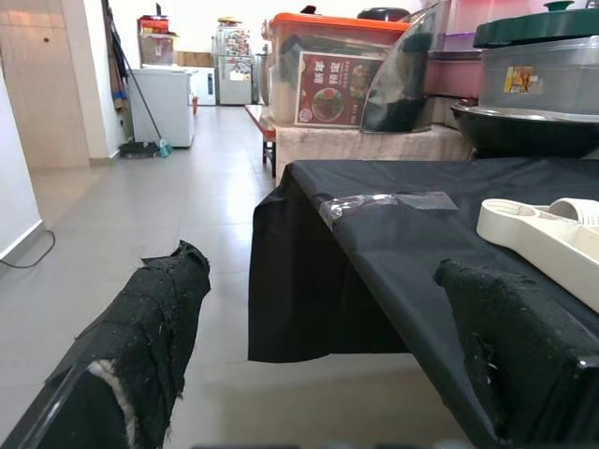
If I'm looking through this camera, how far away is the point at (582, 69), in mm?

655 mm

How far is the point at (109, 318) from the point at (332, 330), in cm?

77.8 cm

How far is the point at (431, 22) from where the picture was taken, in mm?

939 mm

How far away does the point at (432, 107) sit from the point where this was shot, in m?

1.034 m

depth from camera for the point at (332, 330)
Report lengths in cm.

81.0 cm

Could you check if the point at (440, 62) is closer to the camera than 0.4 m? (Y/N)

N

